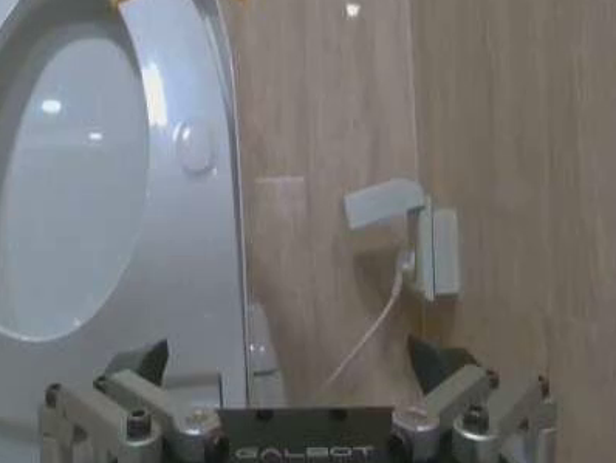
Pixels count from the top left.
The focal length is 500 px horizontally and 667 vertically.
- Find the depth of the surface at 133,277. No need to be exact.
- The surface at 133,277 sits about 17 inches away.
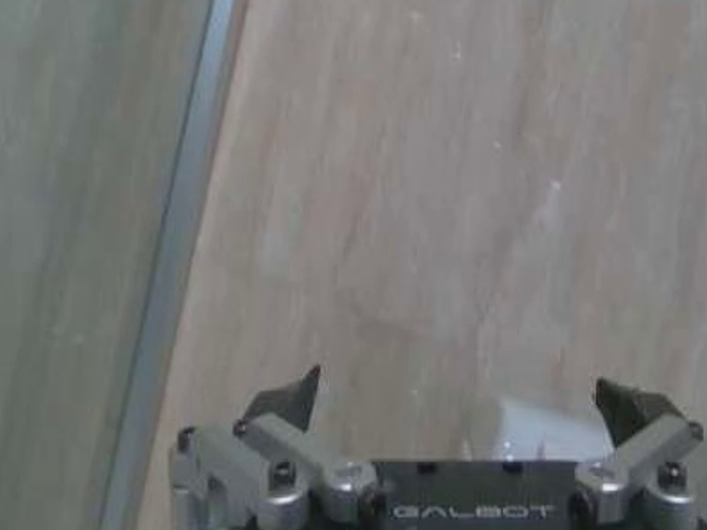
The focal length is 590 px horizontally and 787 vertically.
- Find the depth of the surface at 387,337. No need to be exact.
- The surface at 387,337 sits about 27 inches away.
